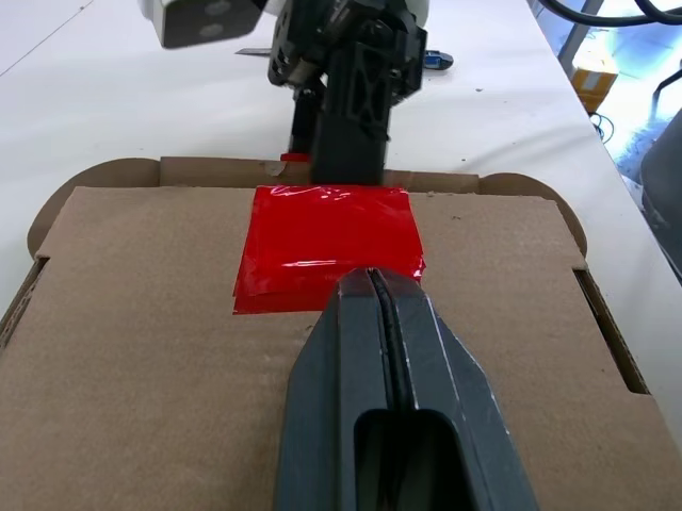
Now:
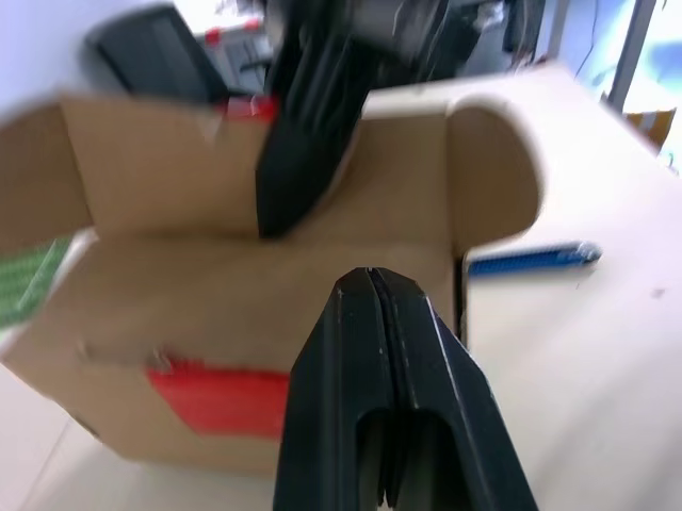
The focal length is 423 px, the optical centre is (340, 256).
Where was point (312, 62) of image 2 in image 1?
moved
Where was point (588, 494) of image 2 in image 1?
hidden
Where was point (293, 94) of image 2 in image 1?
moved
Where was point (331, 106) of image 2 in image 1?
moved
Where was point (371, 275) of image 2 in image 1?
on the gripper
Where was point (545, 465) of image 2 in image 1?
hidden
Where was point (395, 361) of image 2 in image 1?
on the gripper
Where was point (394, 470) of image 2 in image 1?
on the gripper
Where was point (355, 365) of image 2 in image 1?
on the gripper
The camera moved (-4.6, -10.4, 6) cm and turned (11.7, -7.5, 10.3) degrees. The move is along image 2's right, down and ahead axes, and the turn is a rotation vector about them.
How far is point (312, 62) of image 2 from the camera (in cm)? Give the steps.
Same point in image 1: it moved, so can't triangulate
Estimated depth ~ 14.0 cm
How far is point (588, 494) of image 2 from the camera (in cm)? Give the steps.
Same point in image 1: hidden, so can't triangulate
Estimated depth ~ 17.3 cm
